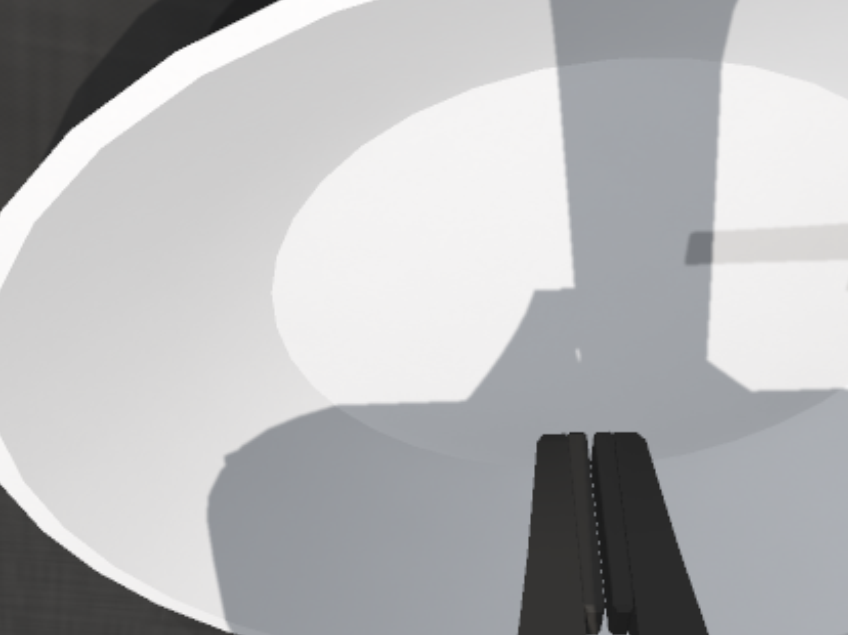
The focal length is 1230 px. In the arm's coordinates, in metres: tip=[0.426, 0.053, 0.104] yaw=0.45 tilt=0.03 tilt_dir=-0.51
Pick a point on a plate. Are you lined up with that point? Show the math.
Plate: at (592, 246)
Spot straight below the gripper: (564, 251)
Offset right in the image: about 0.004 m
Offset up in the image: about 0.000 m
Image right, in the arm's axes = (cos(yaw), sin(yaw)) = (cos(0.45), sin(0.45)) = (0.900, 0.435)
Image up, in the arm's axes = (-sin(yaw), cos(yaw)) = (-0.435, 0.900)
Move = offset right * image right + offset up * image up = 0.004 * (0.900, 0.435) + 0.000 * (-0.435, 0.900) = (0.004, 0.002) m
Goal = tip + move = (0.426, 0.053) + (0.004, 0.002) = (0.430, 0.055) m
Length of the move = sqrt(0.004^2 + 0.002^2) = 0.004 m
Lined up (within 0.02 m)? 0.004 < 0.02, so yes
